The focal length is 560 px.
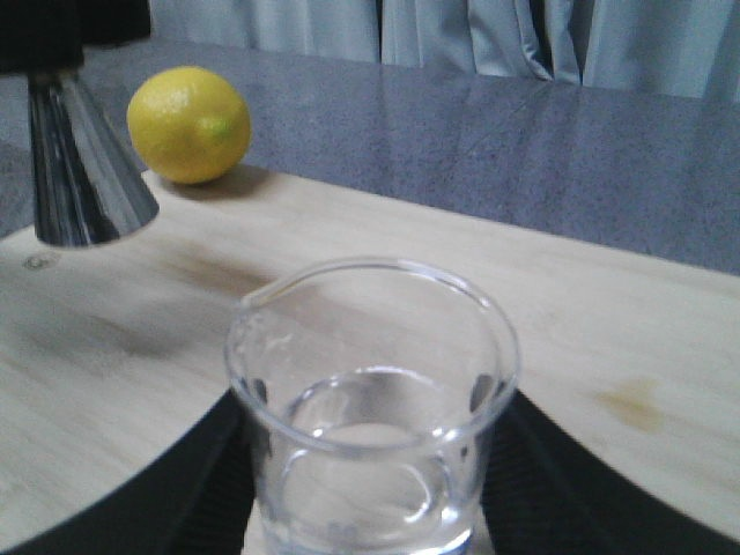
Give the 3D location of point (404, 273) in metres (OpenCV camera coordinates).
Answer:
(0.006, 0.002, 0.117)

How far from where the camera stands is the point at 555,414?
0.186 m

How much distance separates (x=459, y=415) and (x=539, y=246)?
0.152 meters

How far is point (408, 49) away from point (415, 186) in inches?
12.52

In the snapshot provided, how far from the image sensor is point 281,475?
0.324 feet

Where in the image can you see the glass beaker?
[372,405]

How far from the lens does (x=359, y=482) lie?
98 mm

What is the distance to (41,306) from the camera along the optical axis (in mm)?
247

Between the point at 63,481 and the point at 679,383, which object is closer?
the point at 63,481

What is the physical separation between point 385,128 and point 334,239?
8.67 inches

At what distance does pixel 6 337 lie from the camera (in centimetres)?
23.1

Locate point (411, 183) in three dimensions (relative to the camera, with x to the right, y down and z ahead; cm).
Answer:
(2.5, -5.6, 38.7)

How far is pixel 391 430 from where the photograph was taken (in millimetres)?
144

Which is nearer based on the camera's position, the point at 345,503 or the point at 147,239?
the point at 345,503

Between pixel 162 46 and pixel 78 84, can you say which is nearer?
pixel 78 84

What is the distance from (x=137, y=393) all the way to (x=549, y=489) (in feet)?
0.546

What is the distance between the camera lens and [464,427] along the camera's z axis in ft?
0.313

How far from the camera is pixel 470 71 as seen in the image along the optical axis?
0.619 metres
